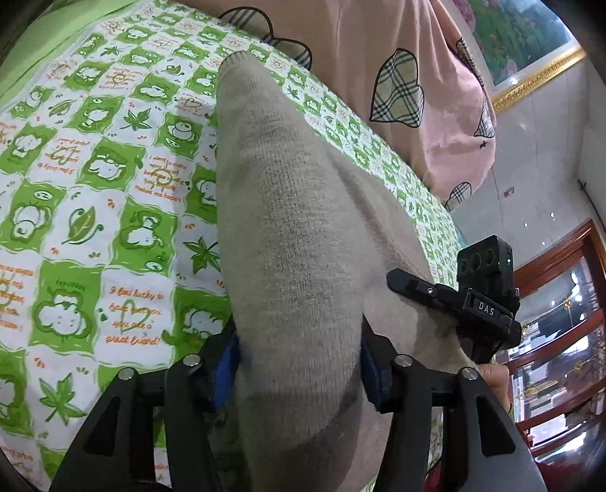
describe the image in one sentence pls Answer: A close-up, wide-angle view of grey-beige knit fabric held up by black grippers over a green and white printed sheet, with a pink cloth with plaid hearts behind it and a wooden-framed glass door to the right.
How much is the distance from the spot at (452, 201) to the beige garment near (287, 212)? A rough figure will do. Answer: about 97 centimeters
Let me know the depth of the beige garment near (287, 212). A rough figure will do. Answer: about 12 centimeters
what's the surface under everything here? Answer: a green and white patterned bedsheet
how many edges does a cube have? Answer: 12 edges
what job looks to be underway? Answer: A piece of grey-beige cloth is being handled, likely folded, with two grippers.
